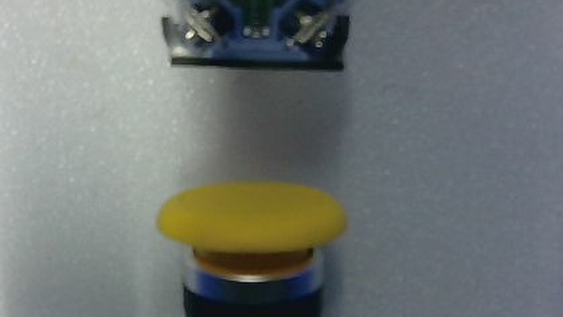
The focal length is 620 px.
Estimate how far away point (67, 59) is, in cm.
14.5
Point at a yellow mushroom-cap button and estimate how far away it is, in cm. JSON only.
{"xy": [238, 216], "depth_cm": 12.7}
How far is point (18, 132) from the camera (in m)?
0.148
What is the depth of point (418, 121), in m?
0.147
